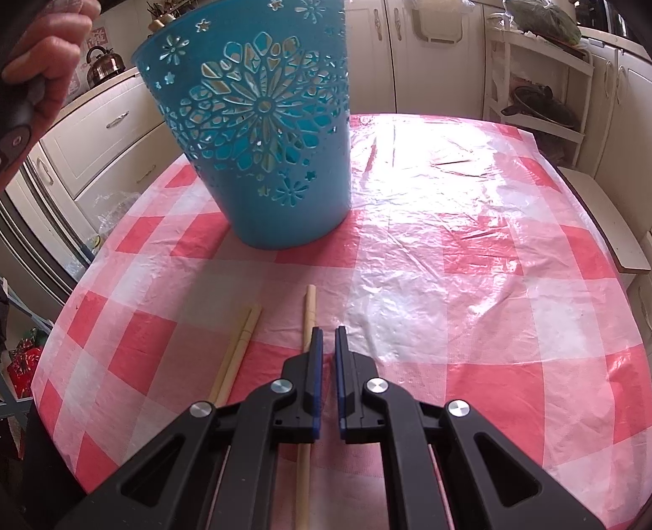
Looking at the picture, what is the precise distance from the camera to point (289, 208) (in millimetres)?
153

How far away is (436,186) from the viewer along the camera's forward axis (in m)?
0.196

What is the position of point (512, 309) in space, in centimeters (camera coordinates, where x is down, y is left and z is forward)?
(2.4, -10.3, 11.5)

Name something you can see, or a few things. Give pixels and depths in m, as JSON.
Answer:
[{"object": "single chopstick", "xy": [307, 315], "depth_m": 0.139}, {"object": "teal cut-out basket", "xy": [266, 130], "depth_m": 0.111}, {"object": "red-checked table", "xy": [456, 265], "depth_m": 0.144}]

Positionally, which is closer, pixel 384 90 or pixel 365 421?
pixel 365 421

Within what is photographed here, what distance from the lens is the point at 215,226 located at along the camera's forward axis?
0.213 meters

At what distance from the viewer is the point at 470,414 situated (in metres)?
0.057

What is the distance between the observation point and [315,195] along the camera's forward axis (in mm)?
153

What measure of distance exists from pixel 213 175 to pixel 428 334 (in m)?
0.144

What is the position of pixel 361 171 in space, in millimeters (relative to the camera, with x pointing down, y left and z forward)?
(-87, -33, 228)

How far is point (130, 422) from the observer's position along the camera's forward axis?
105mm

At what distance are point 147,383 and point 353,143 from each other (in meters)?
0.293

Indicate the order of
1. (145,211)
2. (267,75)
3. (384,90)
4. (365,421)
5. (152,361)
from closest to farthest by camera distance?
(365,421) → (267,75) → (152,361) → (145,211) → (384,90)

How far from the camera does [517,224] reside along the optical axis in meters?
0.154

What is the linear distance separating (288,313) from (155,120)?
140.2 centimetres

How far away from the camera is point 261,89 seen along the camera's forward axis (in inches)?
3.69

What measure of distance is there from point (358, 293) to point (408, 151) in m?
0.178
